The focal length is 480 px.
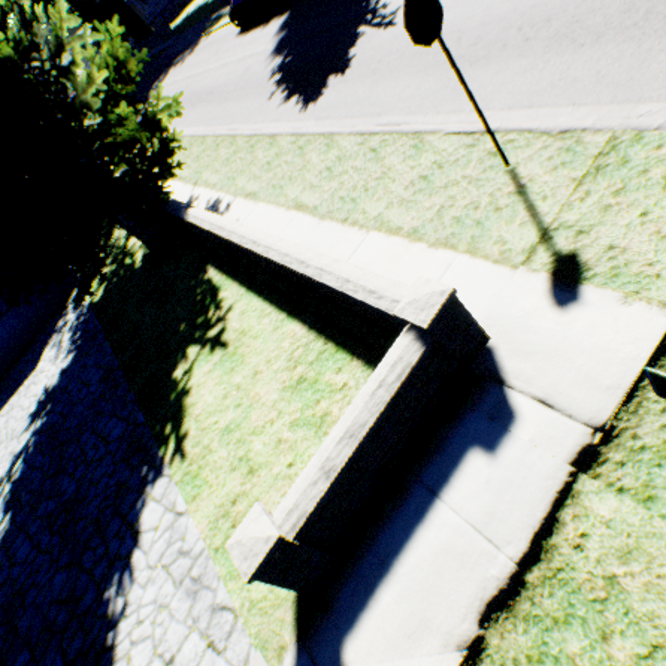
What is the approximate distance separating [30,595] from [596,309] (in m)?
8.90

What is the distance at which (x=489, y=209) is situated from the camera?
5602 mm

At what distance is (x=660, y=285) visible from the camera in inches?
152

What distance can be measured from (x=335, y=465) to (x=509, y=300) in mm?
2359

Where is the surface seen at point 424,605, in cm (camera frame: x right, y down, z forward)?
(72, 210, 382)

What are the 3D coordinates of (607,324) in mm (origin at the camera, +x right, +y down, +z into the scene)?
(2341, -82, 3989)

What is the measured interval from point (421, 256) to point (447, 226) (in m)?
0.50

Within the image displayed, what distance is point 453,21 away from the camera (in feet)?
29.9

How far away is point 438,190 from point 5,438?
481 inches

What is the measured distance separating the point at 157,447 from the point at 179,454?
702 mm

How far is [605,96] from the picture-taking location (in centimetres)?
551

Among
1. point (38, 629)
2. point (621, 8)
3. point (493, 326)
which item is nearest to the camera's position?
point (493, 326)

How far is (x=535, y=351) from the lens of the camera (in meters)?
4.29

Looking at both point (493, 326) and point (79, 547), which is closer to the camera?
point (493, 326)

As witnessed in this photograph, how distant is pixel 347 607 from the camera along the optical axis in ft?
13.9

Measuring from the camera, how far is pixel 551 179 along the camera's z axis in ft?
17.1

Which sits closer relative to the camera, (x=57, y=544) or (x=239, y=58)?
(x=57, y=544)

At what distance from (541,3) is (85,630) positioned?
11.4 metres

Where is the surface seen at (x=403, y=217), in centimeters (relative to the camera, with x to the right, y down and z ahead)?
(101, -164, 659)

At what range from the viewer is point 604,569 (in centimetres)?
319

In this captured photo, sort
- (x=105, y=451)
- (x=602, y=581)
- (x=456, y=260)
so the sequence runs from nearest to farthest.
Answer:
(x=602, y=581) → (x=456, y=260) → (x=105, y=451)

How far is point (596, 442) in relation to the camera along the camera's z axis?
3.60 m

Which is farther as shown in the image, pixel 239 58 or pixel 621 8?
pixel 239 58
